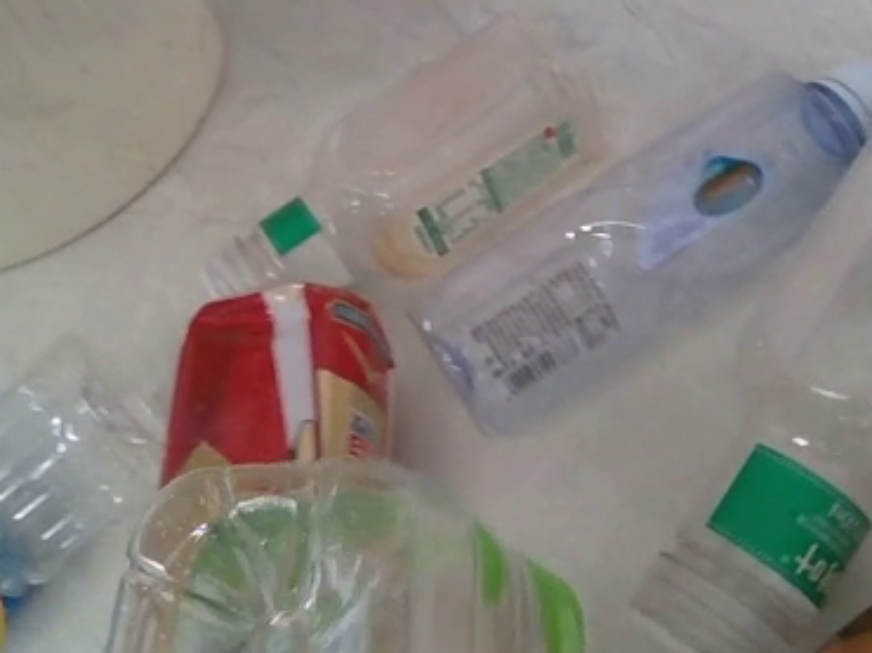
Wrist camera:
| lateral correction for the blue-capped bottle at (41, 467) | left by 16.3 centimetres |
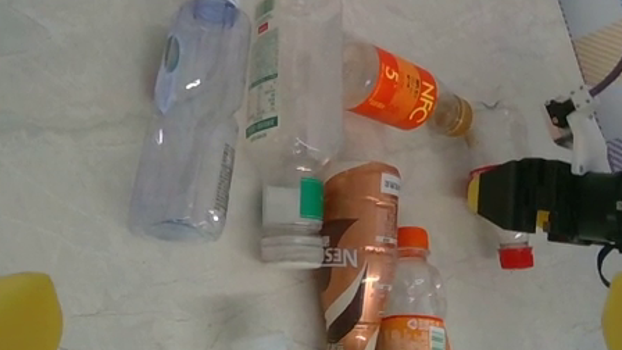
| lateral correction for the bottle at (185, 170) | left by 8.0 centimetres |
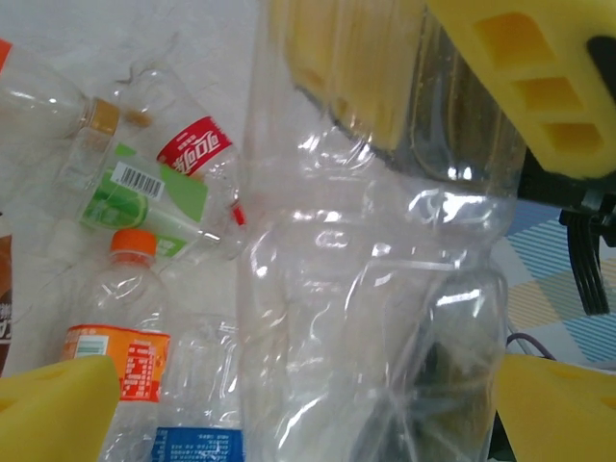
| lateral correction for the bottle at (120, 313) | left by 11.2 centimetres |
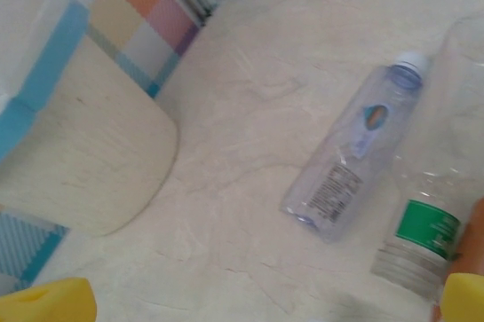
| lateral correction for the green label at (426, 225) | right by 10.2 centimetres |
